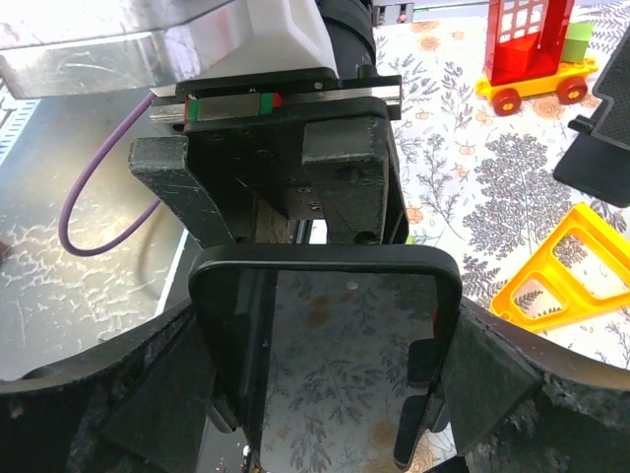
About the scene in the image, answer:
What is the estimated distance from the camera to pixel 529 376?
7.4 cm

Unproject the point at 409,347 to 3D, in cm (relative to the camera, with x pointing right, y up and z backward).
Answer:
(2.6, -3.1, -11.7)

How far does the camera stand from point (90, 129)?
1.995ft

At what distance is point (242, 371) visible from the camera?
0.13 metres

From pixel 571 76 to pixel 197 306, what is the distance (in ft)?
1.48

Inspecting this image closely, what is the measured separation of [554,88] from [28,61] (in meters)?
0.47

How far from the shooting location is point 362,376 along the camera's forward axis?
0.13m

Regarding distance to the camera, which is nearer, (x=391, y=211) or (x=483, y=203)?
(x=391, y=211)

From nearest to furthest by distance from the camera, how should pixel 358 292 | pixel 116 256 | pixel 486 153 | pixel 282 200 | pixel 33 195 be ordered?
pixel 358 292, pixel 282 200, pixel 486 153, pixel 116 256, pixel 33 195

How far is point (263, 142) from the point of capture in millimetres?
127

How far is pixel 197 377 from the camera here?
0.12 metres

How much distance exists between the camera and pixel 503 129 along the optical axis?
434 mm

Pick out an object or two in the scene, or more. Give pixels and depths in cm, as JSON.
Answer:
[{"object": "black phone", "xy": [354, 296], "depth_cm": 10.9}, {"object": "yellow triangle", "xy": [579, 266], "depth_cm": 34.9}]

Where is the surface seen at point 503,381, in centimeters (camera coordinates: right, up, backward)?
(3.9, -3.0, -8.5)

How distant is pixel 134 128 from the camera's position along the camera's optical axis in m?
0.58

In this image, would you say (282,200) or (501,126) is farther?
(501,126)

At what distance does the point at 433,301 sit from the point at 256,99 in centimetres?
7.4

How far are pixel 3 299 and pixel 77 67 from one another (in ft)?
1.74
